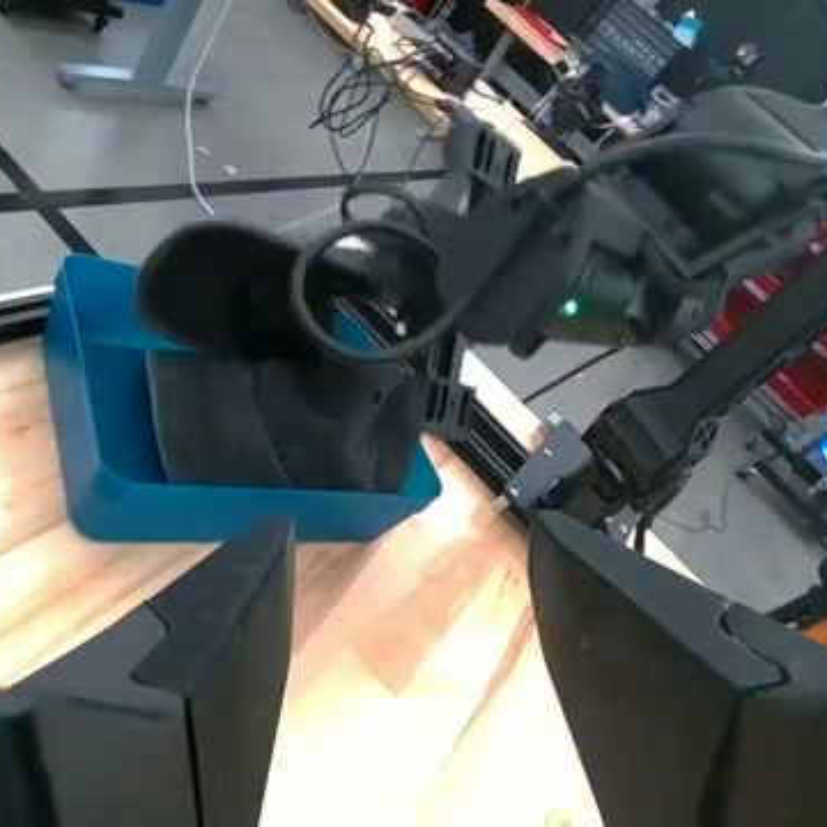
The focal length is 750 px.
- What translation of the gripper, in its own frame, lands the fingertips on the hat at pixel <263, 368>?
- left by 6.7 centimeters; down by 7.8 centimeters; forward by 36.8 centimeters
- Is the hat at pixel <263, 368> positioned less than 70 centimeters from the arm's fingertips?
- yes
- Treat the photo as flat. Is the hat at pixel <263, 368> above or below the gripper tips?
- above
